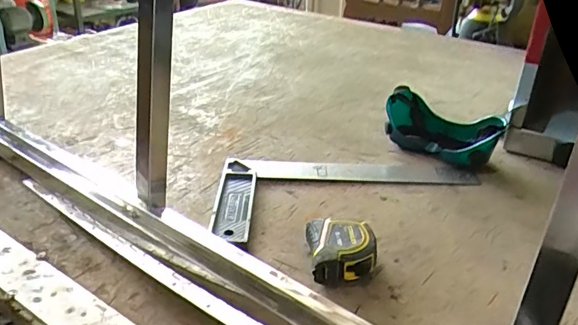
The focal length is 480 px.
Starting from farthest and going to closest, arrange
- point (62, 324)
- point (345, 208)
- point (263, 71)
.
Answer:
1. point (263, 71)
2. point (345, 208)
3. point (62, 324)

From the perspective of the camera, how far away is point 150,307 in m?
0.461

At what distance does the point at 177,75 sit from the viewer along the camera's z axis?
42.22 inches

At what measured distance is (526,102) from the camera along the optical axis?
72.7 centimetres

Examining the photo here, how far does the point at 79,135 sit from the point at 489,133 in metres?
0.629

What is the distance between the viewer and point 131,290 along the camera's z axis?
0.478 meters

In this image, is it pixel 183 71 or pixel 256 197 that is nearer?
pixel 256 197

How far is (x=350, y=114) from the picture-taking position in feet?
2.899

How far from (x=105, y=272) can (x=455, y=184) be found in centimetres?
46.5

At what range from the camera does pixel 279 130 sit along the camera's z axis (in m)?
0.826

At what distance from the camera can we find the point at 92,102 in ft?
2.897

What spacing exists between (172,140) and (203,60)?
0.516 metres

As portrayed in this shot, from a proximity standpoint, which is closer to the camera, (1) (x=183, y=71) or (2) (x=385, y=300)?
(2) (x=385, y=300)

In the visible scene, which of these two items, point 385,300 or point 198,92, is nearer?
point 385,300

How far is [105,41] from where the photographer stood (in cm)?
122.1

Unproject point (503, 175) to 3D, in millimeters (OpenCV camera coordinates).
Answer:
(308, 19, 693)

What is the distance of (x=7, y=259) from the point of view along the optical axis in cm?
50.9

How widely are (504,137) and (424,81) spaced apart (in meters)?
0.344

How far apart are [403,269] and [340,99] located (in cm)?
49.6

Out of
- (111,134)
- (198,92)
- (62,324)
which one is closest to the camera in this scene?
(62,324)

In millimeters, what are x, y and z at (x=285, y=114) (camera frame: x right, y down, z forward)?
(-6, -88, 890)

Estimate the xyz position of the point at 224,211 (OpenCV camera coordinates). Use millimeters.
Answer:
(-79, 61, 592)

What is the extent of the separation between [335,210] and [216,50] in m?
0.845
